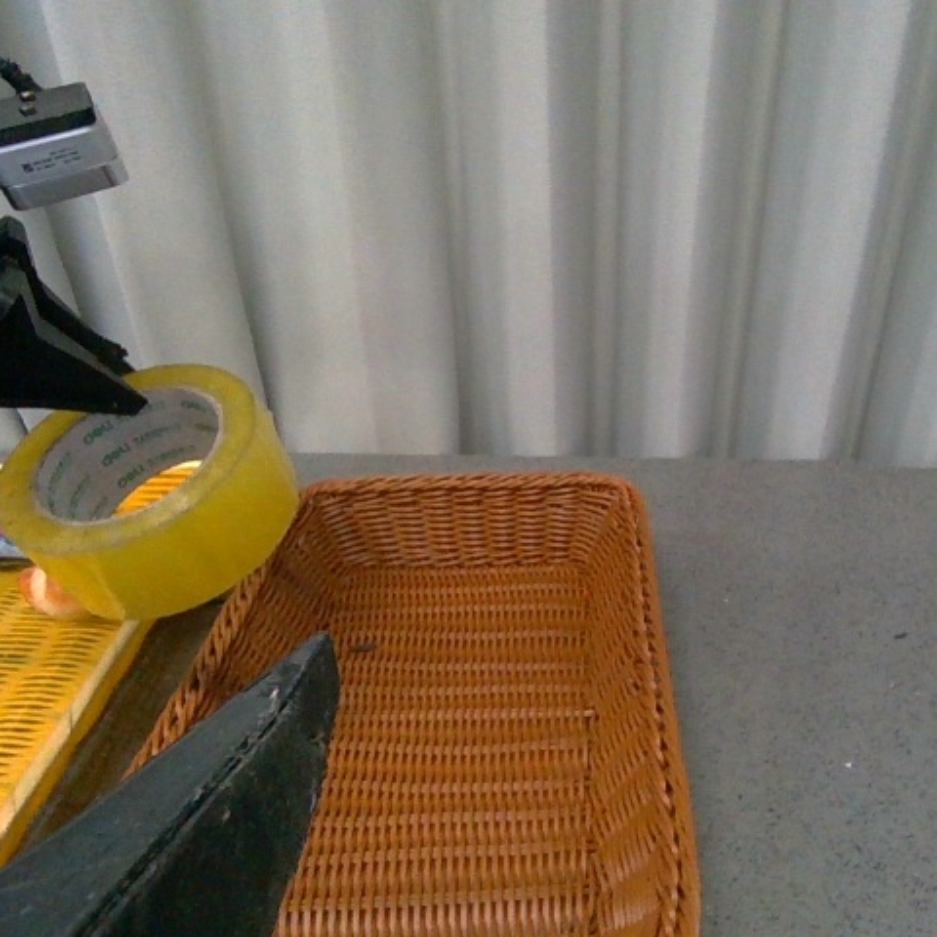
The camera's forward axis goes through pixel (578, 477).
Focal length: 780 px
State the position of the tape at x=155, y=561 relative to the fingertips of the gripper as x, y, z values in inches, with the camera axes being x right, y down, z forward. Answer: (-6.9, 0.4, 8.0)
